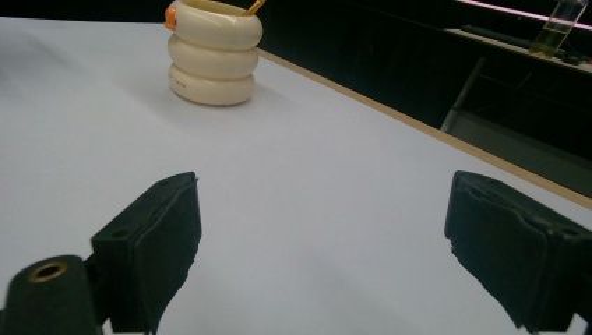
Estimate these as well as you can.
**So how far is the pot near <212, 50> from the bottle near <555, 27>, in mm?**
1218

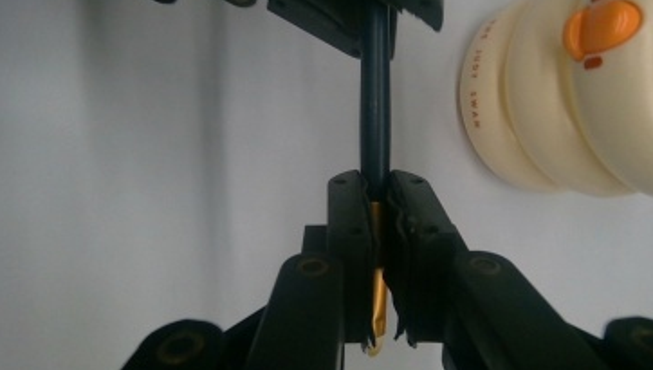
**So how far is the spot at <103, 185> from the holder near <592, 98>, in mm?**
183

